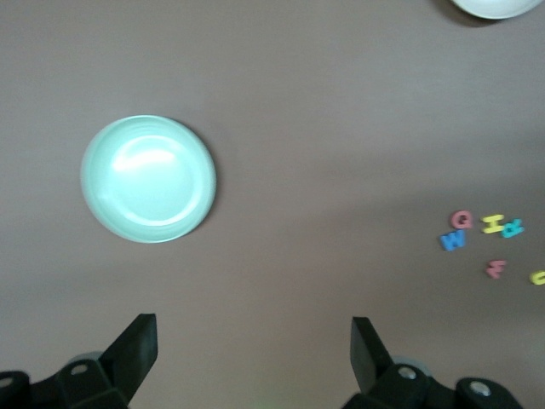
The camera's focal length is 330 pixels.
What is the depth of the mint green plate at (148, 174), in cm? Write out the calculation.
Physical size ~ 20.6 cm
Opposite edges: (81, 178), (215, 178)
Apparent size = 215 - 81 = 134 px
Distance from the camera = focal length * physical size / apparent size = 330 * 20.6 / 134 = 50.7 cm
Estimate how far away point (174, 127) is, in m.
0.504
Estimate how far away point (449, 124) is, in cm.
54.7
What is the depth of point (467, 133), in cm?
55.1
